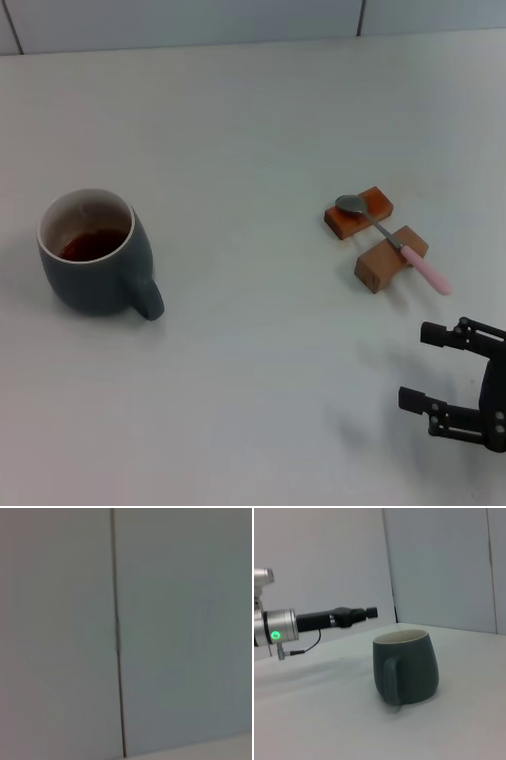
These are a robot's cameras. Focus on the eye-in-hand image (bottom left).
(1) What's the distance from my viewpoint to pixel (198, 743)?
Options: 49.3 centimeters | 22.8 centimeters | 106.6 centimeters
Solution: 49.3 centimeters
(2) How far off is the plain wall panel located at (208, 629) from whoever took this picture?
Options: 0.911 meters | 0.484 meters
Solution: 0.484 meters
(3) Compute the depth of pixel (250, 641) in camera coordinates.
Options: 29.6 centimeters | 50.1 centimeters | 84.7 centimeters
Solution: 50.1 centimeters
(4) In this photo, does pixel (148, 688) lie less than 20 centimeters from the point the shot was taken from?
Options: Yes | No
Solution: No
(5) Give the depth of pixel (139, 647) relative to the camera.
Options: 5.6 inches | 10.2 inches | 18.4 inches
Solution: 18.4 inches
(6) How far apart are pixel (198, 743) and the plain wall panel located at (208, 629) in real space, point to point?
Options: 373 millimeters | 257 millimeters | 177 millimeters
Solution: 177 millimeters
